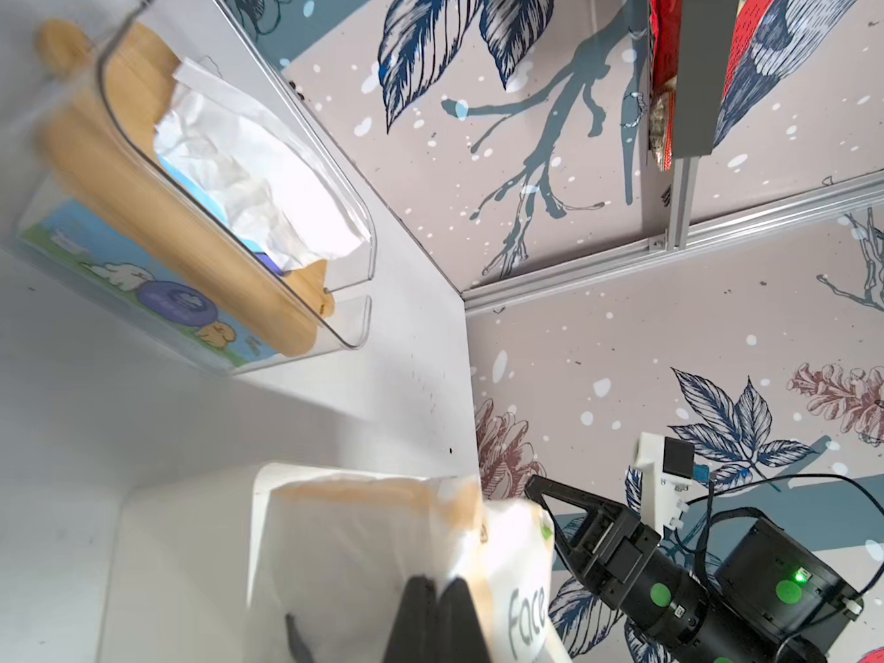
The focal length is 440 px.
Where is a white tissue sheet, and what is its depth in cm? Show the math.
Position in the image: (221, 136)
Edge pixels: (221, 207), (292, 132)
Apparent size = sqrt((292 - 221)^2 + (207 - 132)^2) = 103 px
Physical size ≈ 5.6 cm
Depth = focal length * physical size / apparent size = 440 * 5.6 / 103 = 23.9 cm
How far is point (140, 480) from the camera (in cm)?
24.7
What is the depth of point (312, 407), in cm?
39.8
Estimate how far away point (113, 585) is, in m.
0.224
